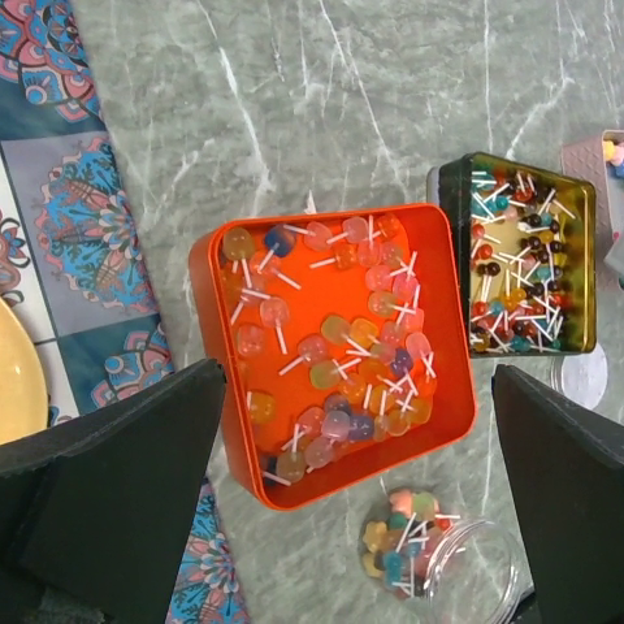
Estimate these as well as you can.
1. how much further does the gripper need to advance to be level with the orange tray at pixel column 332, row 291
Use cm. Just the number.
18.3
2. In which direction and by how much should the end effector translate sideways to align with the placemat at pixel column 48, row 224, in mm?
left 189
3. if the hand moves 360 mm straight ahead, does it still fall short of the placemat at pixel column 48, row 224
no
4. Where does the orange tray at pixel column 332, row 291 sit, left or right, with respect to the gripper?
left
